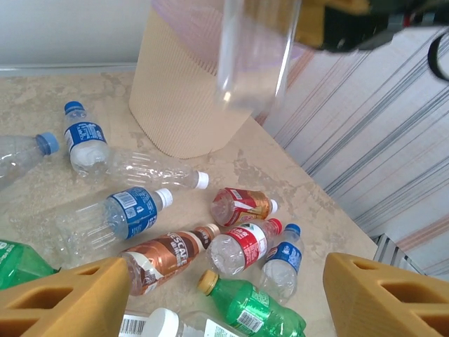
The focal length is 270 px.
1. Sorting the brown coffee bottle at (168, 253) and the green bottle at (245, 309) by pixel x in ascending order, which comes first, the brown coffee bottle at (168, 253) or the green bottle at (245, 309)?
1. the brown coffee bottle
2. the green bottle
1
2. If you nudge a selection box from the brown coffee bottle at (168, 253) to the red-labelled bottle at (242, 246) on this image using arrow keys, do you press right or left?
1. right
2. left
1
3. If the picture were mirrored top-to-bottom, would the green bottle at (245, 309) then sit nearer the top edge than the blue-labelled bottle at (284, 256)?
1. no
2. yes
2
